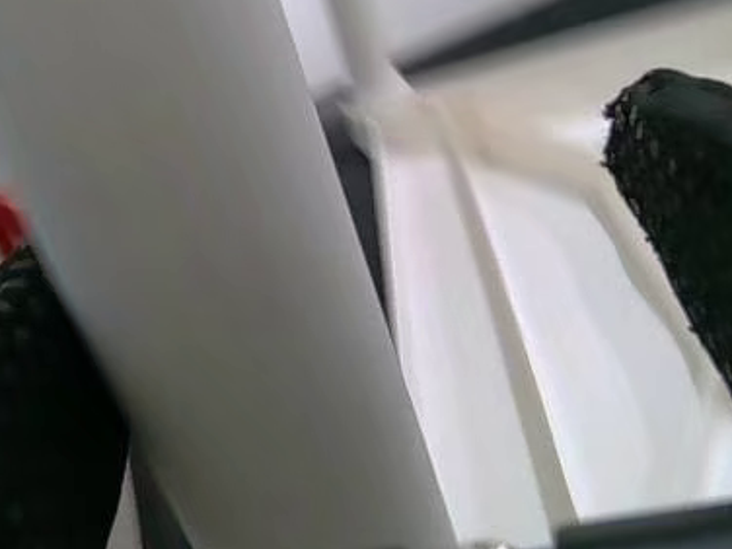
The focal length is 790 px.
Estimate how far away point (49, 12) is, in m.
0.065
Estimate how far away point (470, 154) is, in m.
0.538
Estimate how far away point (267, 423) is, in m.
0.076
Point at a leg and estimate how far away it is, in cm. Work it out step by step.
Location: (127, 146)
Edge pixels: (15, 181), (294, 48)
Size in pixels = √((294 - 15)² + (181 - 48)²) = 309 px
True size ≈ 2.7 cm
Depth = focal length × true size / size in pixels = 790 × 2.7 / 309 = 6.9 cm
